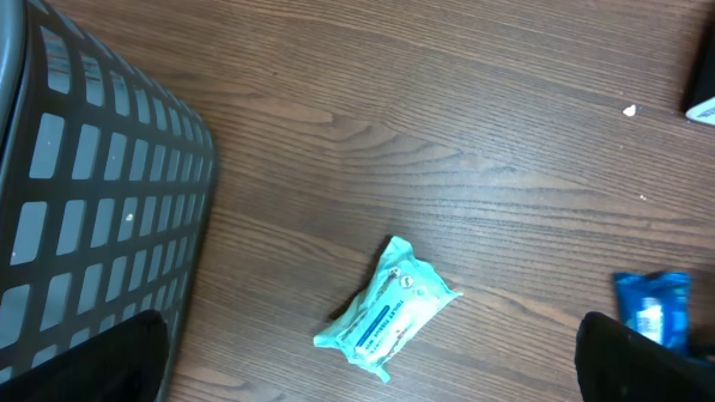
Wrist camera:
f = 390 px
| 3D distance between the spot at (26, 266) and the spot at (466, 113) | 13.6 inches. |
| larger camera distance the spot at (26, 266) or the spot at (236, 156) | The spot at (236, 156). |
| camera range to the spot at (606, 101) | 14.6 inches. |
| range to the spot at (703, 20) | 14.2 inches. |
